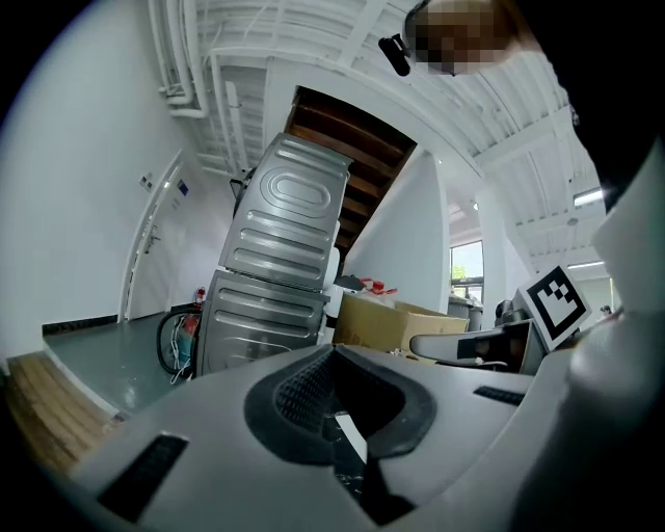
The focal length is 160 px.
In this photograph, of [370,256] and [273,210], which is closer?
[273,210]

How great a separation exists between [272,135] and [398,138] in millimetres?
1339

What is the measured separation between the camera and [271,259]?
65.0cm

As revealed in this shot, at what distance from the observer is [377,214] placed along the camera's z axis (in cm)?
206.8

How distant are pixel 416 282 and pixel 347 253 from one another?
4.626ft

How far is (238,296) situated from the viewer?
586 millimetres

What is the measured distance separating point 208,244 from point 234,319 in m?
2.66

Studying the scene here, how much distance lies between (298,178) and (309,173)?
71 mm

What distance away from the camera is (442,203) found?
1.09 metres

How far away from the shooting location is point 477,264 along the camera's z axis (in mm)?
4522

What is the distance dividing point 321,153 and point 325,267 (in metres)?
0.67

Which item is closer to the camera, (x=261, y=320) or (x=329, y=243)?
(x=261, y=320)

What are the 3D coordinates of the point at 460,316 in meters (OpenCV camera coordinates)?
(1.149, 0.442, 1.146)

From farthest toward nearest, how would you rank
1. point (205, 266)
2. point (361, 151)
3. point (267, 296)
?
point (205, 266), point (361, 151), point (267, 296)

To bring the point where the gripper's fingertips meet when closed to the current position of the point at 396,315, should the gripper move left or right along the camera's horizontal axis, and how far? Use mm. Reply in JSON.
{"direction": "right", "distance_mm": 238}

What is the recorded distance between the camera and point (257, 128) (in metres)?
1.45

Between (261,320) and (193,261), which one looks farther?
(193,261)

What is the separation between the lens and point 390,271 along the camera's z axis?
152.3 cm

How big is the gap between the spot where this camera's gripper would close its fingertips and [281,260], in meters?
0.61

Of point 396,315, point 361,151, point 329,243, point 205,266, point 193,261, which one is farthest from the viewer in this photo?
point 205,266

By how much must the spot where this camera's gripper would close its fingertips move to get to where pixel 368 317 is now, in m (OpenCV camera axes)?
(0.158, 0.181, 0.593)

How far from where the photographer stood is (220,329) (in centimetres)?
54.2

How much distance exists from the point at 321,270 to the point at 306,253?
0.357 feet

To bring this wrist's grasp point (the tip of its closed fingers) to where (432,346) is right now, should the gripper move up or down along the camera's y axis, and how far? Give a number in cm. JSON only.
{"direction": "down", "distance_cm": 3.6}

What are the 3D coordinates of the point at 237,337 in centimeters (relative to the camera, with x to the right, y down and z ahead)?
(-39.5, 29.0, 56.2)

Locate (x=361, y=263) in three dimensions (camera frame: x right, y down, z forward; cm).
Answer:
(39.8, -5.5, 217.4)

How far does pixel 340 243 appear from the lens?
89.06 inches
